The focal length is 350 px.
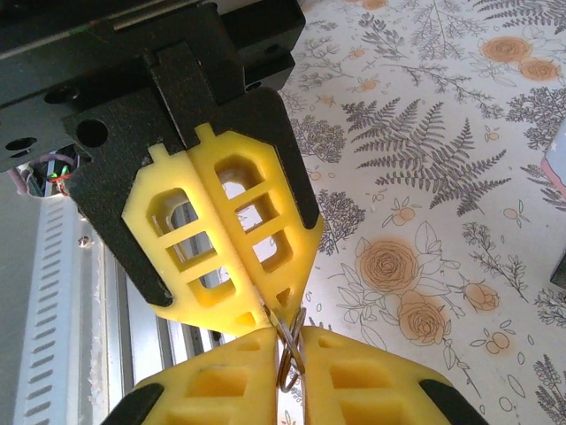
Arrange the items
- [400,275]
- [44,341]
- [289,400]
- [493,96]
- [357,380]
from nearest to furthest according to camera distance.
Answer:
[357,380], [289,400], [400,275], [44,341], [493,96]

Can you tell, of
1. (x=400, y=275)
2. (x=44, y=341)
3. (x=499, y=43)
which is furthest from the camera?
(x=499, y=43)

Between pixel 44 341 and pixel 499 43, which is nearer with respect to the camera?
pixel 44 341

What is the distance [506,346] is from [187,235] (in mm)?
194

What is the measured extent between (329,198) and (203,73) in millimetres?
206

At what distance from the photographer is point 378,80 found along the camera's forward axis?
0.342 meters

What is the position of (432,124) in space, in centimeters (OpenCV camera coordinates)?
(12.6, -7.5, 29.3)

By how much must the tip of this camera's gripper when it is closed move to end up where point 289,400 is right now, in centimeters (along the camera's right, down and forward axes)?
(0.1, 7.4, 10.7)

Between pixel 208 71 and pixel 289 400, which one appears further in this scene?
pixel 289 400

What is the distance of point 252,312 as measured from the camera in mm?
95

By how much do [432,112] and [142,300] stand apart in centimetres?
28.7

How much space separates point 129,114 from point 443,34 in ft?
1.265

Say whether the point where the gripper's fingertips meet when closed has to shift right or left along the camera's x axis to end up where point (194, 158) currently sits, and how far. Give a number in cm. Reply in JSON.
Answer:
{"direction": "left", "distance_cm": 2.2}

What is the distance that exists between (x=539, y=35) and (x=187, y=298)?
402mm

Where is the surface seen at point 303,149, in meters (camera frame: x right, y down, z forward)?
(0.016, -0.057, 0.312)

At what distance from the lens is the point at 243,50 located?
0.337ft

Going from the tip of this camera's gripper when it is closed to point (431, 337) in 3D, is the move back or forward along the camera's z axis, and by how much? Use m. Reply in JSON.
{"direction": "forward", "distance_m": 0.108}

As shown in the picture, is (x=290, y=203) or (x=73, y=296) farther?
(x=73, y=296)

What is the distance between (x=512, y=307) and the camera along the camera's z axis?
0.200 meters

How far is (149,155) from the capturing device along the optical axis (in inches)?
3.04

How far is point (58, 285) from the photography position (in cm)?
29.2

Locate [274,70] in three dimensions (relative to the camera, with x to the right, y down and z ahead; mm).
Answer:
(-4, -50, 122)

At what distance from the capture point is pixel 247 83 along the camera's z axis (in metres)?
0.122

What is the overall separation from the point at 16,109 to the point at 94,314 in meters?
0.240

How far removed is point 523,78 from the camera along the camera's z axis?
0.298 m

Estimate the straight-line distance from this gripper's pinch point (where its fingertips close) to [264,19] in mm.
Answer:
94

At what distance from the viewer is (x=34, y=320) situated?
0.276 m
